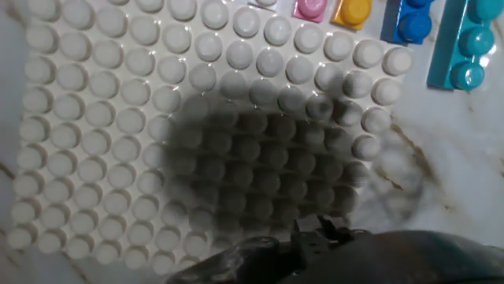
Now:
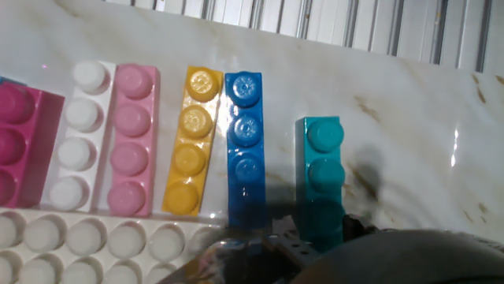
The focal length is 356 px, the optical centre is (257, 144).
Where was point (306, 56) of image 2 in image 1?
out of view
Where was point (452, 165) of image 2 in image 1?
out of view
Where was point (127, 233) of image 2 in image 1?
[312, 32]
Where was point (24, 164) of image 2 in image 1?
out of view
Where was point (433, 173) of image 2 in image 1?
out of view
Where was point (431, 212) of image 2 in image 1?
out of view
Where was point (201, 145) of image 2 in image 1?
out of view
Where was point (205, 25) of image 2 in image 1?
out of view
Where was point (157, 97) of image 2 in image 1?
out of view
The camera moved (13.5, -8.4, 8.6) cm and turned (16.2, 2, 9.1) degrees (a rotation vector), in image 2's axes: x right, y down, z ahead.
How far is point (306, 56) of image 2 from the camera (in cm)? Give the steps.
In image 1: out of view, so can't triangulate
Estimated depth ≈ 34.0 cm
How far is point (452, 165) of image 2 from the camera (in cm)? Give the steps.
In image 1: out of view, so can't triangulate
Estimated depth ≈ 34.9 cm
